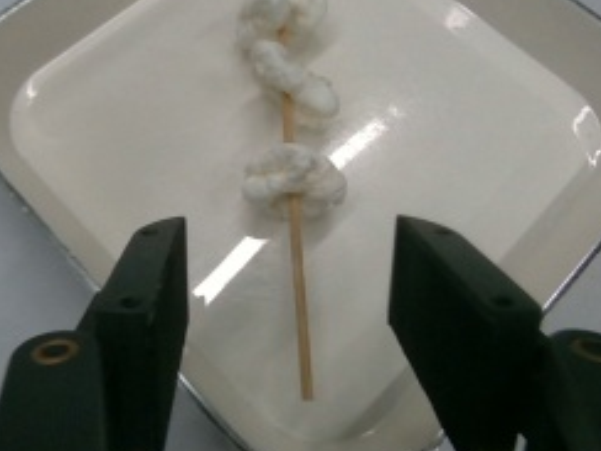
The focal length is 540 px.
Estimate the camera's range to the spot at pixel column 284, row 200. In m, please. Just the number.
0.141
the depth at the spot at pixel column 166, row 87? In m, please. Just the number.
0.152
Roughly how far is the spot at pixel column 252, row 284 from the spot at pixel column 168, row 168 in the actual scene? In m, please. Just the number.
0.039
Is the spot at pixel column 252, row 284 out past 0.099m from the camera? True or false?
True.
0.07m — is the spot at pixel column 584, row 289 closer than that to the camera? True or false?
False.
